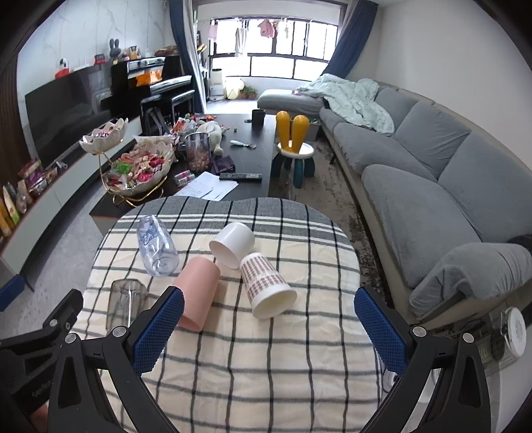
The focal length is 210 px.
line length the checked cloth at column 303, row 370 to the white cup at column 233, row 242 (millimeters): 234
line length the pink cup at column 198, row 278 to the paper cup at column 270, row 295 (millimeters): 109
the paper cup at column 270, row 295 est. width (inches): 2.3
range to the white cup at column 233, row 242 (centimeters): 33.5
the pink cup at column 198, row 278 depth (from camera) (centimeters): 28.7
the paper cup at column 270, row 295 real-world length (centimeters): 10.2
